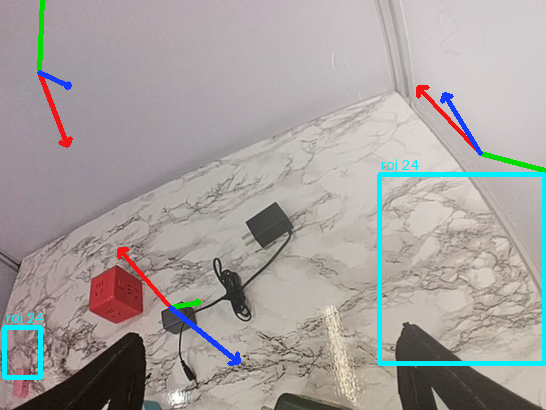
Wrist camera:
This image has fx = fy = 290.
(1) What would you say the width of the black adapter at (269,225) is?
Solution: 4.8 cm
